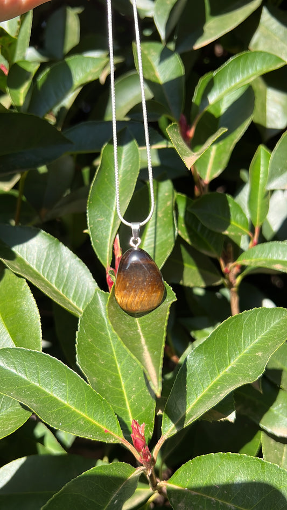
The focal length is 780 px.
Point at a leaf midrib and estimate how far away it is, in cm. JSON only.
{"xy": [218, 378], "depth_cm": 33.2}
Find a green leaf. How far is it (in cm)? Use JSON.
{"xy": [112, 367], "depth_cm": 34.8}
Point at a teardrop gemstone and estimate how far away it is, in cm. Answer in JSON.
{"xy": [138, 282], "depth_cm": 32.2}
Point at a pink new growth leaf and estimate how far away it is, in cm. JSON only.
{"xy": [141, 444], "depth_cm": 32.7}
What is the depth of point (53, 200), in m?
0.452
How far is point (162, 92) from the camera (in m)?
0.413
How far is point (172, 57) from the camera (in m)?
0.410
